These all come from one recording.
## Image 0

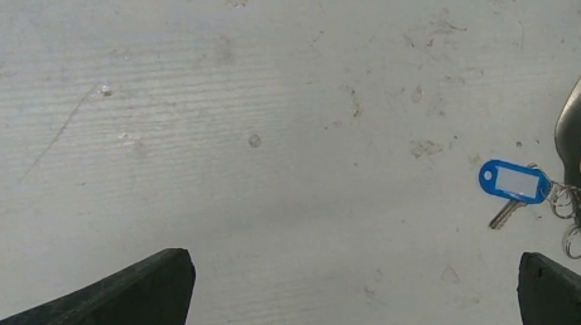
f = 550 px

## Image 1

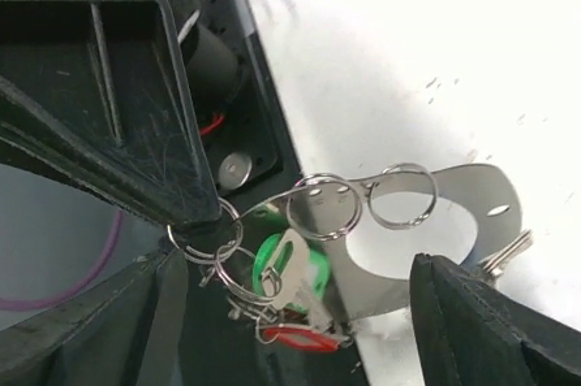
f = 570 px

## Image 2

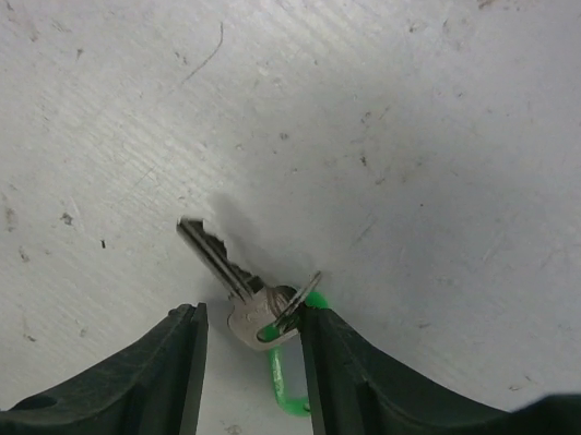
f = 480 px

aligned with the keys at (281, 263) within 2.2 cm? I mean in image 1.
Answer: no
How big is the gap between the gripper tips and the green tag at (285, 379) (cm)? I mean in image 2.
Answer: 3.0 cm
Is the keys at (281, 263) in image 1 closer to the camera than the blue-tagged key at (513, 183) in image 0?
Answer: yes
